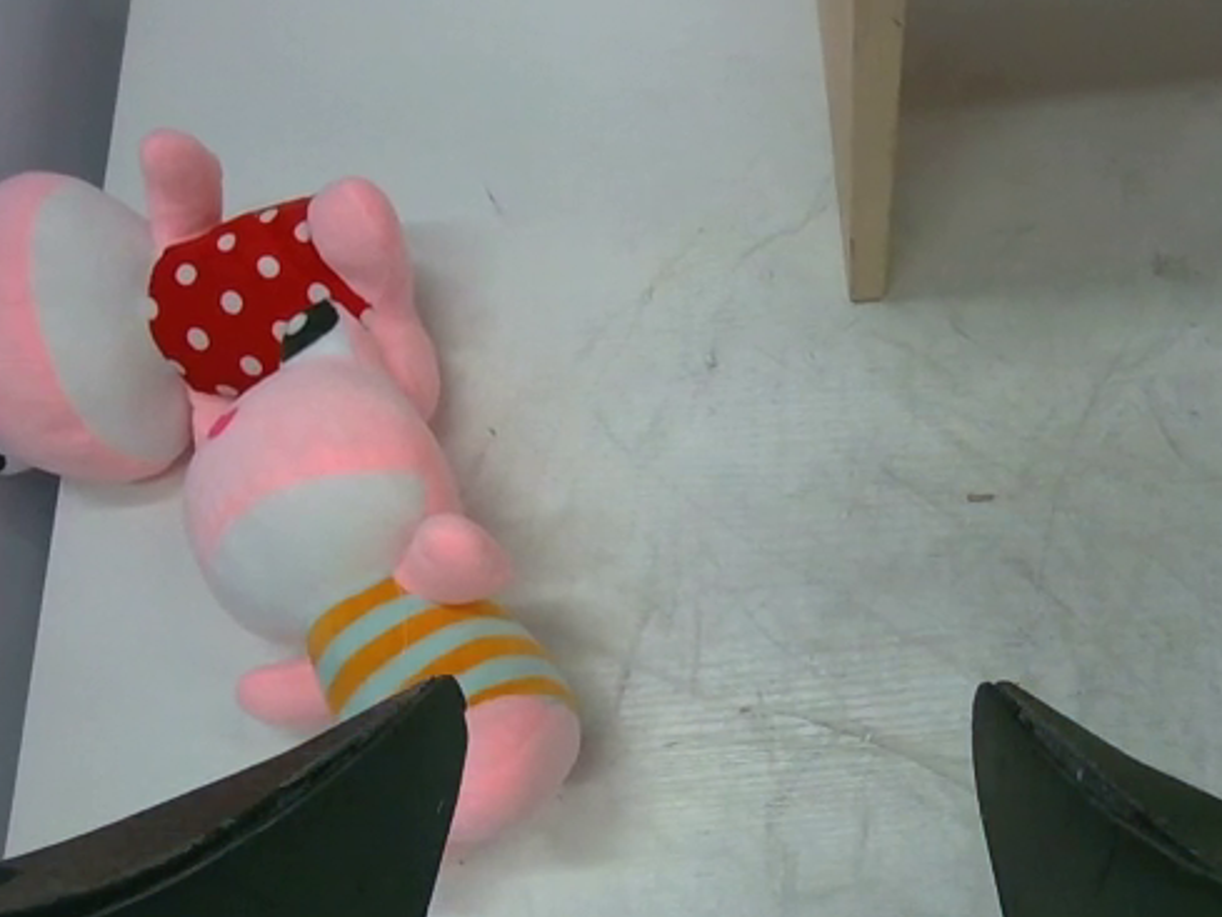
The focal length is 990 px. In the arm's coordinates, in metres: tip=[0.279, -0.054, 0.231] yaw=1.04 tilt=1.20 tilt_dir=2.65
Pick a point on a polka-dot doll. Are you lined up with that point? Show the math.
Polka-dot doll: pixel (236, 288)
Where the gripper would land if lowered vertically: (793, 819)
Offset right in the picture ≈ -0.206 m
Offset up in the picture ≈ 0.185 m
Picture right, in the arm's axes = (cos(yaw), sin(yaw)) = (cos(1.04), sin(1.04)) = (0.506, 0.862)
Picture up, in the arm's axes = (-sin(yaw), cos(yaw)) = (-0.862, 0.506)
Move = offset right × picture right + offset up × picture up = -0.206 × (0.506, 0.862) + 0.185 × (-0.862, 0.506) = (-0.264, -0.084) m
Target = tip + move = (0.279, -0.054) + (-0.264, -0.084) = (0.015, -0.138) m
Length of the move = √((-0.264)² + (-0.084)²) = 0.277 m
Lined up (within 0.02 m)? 0.277 ≥ 0.02, so no
